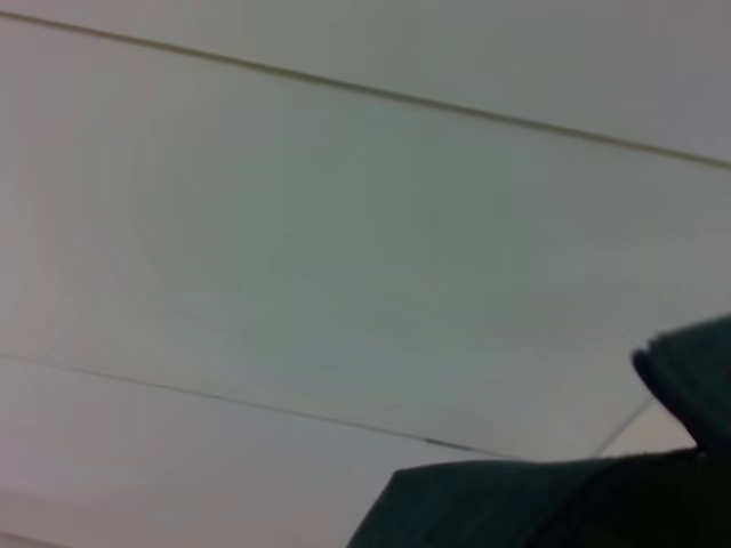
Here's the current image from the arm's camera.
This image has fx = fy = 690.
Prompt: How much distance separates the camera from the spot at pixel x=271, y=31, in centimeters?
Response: The depth is 33.6 cm.

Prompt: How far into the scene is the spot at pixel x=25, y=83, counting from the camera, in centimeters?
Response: Its depth is about 38.7 cm.

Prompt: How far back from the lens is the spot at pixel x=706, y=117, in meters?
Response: Somewhere near 0.337 m.

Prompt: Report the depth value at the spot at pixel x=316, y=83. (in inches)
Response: Roughly 14.0 in from the viewpoint.

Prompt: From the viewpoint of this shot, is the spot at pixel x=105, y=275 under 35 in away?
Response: yes

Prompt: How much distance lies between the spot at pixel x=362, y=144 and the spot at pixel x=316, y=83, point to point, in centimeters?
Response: About 4.4 cm apart.

